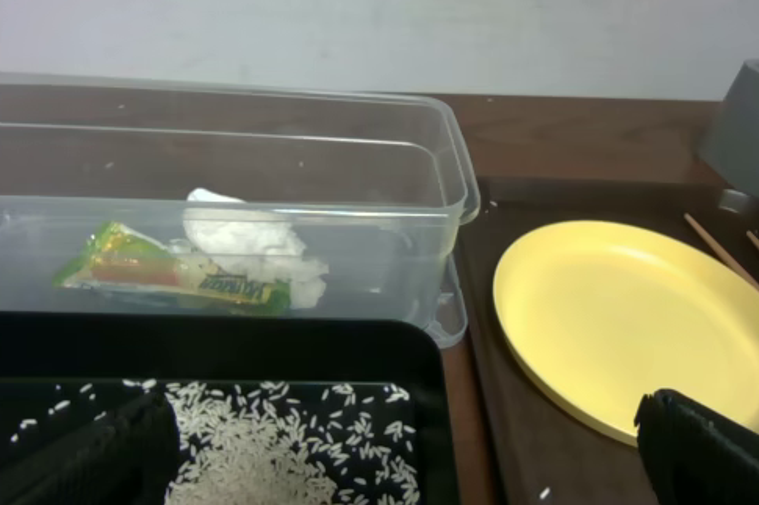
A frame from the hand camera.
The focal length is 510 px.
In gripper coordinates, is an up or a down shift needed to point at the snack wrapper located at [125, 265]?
Down.

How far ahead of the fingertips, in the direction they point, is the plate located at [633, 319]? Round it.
20 cm.

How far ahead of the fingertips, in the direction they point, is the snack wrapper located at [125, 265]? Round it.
15 cm.

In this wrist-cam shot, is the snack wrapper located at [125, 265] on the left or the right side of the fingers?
Left.

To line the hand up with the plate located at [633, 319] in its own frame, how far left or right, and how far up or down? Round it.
15 cm to the right, 12 cm down.

